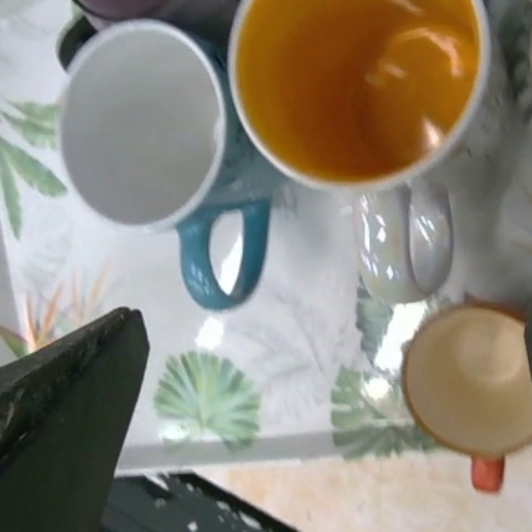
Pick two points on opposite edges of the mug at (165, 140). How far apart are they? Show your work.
Real size ~ 11.1 cm
Endpoints: (74, 59), (266, 230)
Size in the image = sqrt((266 - 74)**2 + (230 - 59)**2) = 257 px
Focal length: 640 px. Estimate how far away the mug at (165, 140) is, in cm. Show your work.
Distance = focal length * real size / size in the image = 640 * 11.1 / 257 = 27.6 cm
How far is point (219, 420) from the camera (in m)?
0.368
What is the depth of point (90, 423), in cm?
11.5
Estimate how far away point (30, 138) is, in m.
0.404
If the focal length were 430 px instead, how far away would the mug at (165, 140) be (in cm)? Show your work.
Distance = focal length * real size / size in the image = 430 * 11.1 / 257 = 18.6 cm
